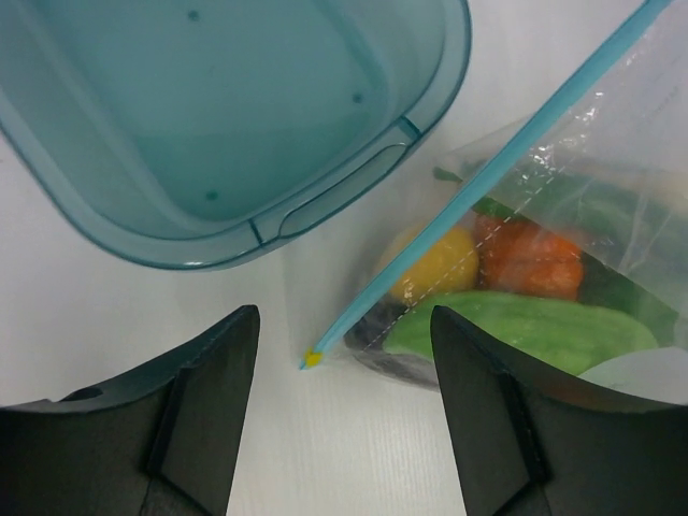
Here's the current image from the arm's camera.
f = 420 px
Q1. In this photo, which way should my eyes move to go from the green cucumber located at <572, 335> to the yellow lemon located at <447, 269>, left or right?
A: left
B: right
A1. A

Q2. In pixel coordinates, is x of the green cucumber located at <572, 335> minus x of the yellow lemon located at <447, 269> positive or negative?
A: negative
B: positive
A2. B

